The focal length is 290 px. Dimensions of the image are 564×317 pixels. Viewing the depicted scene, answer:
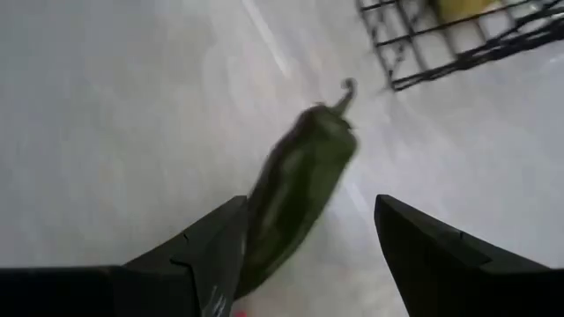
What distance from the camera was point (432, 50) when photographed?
8.13 inches

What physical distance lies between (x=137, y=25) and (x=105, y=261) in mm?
164

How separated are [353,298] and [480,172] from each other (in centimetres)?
12.1

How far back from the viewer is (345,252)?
18.2cm

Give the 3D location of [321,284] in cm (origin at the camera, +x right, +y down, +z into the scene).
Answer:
(2.4, 7.9, 17.8)

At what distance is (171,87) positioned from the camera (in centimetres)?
19.7

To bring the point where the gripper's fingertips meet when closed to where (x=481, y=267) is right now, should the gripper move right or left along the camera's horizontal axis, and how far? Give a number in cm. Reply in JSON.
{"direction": "right", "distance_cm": 2.9}

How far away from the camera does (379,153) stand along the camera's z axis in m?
0.193

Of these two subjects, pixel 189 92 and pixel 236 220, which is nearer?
pixel 236 220

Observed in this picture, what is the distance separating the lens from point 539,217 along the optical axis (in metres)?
0.189

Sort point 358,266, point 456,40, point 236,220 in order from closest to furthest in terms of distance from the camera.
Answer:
point 236,220 < point 358,266 < point 456,40

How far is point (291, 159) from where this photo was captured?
14.9 cm

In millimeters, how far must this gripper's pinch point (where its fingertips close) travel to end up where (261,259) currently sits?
63

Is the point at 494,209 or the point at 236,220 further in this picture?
the point at 494,209

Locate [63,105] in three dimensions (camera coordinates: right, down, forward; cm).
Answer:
(-15.0, -3.7, 19.3)

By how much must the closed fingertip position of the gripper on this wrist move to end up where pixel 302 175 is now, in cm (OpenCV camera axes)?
(-0.1, -1.0, 4.1)

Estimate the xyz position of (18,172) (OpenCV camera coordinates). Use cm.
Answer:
(-17.3, 0.8, 18.5)

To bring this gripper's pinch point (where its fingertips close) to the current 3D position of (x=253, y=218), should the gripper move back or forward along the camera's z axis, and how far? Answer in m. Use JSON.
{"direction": "forward", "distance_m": 0.045}

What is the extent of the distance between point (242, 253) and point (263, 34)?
0.164 m

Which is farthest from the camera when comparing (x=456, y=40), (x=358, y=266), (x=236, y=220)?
(x=456, y=40)

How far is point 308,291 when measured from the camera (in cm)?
17.8

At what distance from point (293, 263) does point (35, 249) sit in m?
0.162

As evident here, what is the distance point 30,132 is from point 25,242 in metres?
0.072

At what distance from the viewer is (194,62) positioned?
0.201 m

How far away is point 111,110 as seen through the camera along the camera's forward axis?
19.3cm

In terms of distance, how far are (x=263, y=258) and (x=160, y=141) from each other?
0.104 metres
